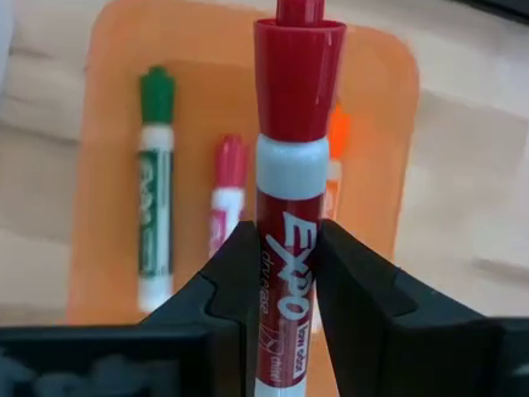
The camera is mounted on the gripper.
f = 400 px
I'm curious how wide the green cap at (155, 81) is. ~1.6 cm
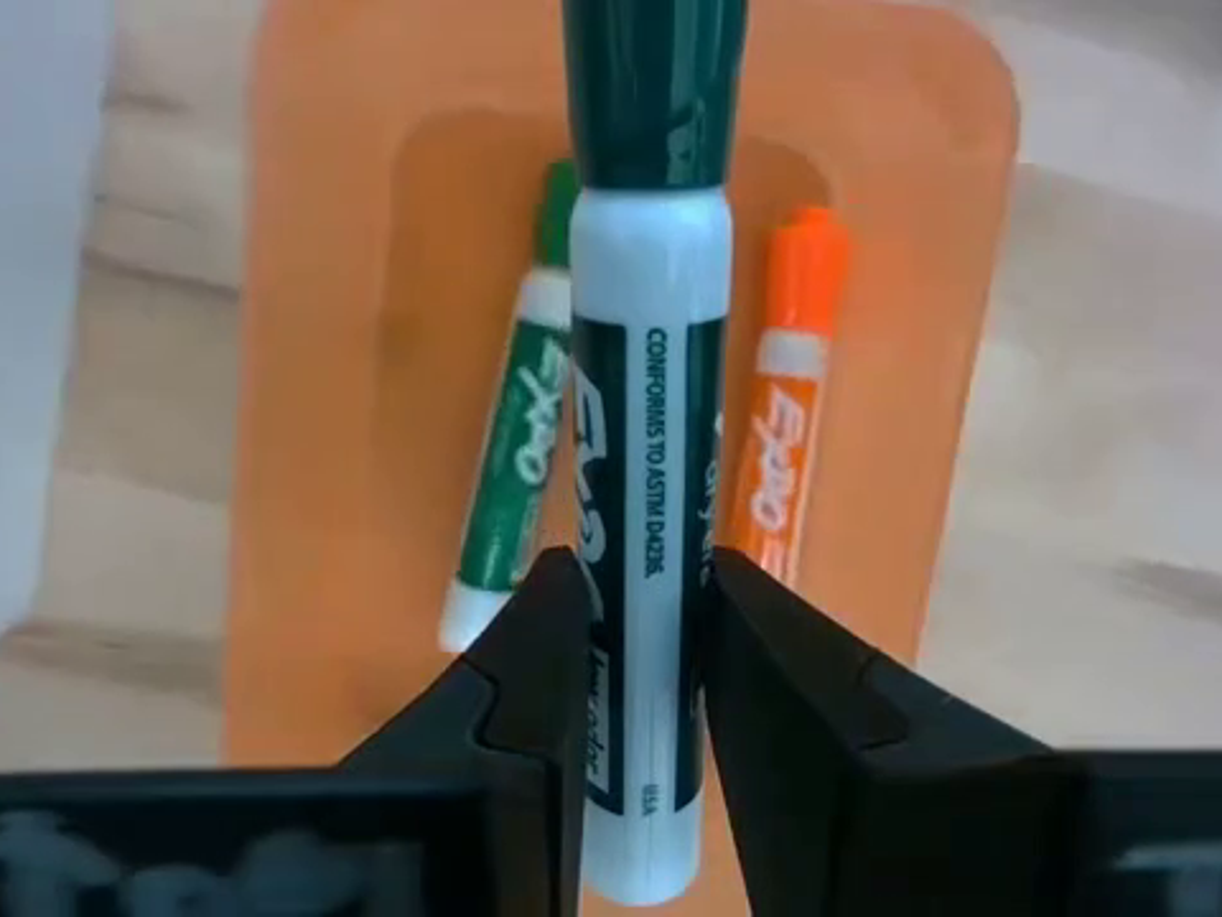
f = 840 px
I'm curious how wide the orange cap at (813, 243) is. ~1.8 cm
